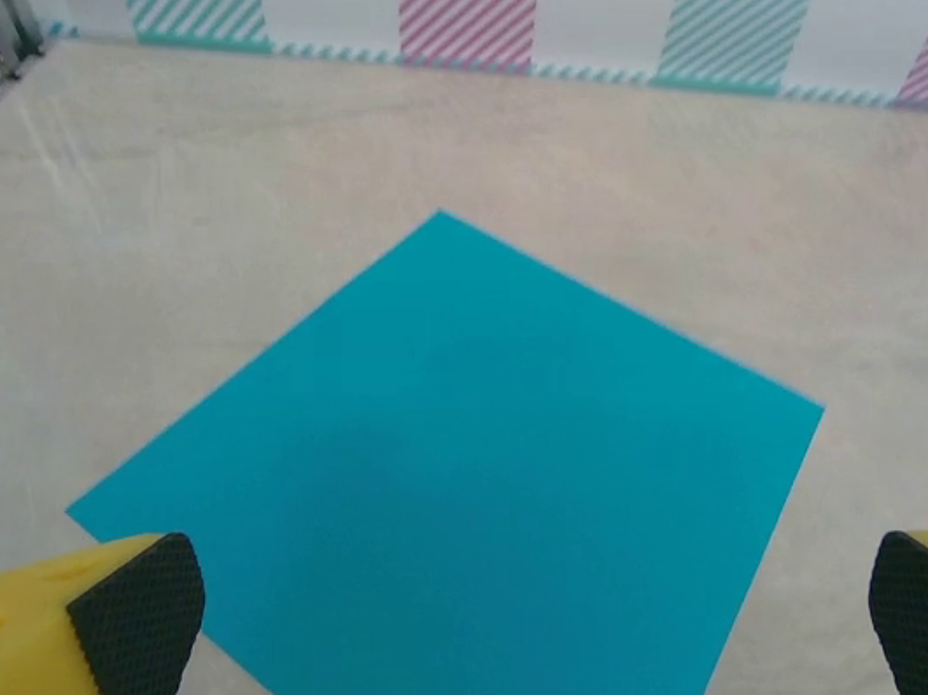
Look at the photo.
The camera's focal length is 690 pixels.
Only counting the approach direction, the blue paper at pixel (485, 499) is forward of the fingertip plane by 0.115 meters.
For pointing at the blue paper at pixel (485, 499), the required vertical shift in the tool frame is down.
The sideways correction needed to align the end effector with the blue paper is 0.015 meters left.
